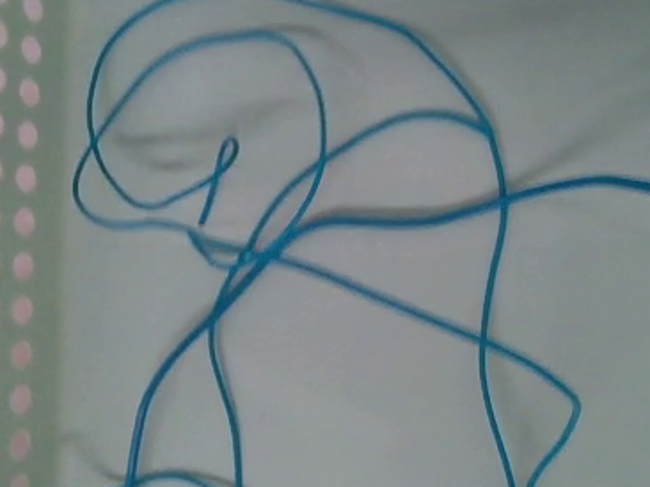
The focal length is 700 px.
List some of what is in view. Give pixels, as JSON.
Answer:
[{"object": "blue cables", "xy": [320, 265]}]

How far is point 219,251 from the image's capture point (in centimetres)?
23.6

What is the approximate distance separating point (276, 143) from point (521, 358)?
10.4 cm

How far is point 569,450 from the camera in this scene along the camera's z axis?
0.196 m

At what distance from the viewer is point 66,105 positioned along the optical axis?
25.5 cm

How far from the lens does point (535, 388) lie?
201 millimetres

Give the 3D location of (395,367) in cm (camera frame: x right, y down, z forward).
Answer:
(2.2, 3.8, 21.4)

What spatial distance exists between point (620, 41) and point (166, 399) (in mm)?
182

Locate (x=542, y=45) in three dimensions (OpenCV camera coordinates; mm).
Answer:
(65, -59, 209)

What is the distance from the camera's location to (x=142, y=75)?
250mm

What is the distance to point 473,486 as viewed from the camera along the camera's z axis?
203mm

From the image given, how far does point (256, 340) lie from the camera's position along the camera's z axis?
22.9cm

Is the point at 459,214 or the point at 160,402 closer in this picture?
the point at 459,214

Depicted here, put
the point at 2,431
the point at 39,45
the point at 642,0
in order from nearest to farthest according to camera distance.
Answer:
the point at 642,0 → the point at 2,431 → the point at 39,45

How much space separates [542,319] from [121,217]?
14.6 centimetres

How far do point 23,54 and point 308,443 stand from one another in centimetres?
15.9

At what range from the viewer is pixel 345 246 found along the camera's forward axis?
0.223 meters

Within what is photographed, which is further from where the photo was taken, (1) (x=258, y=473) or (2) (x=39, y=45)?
(2) (x=39, y=45)
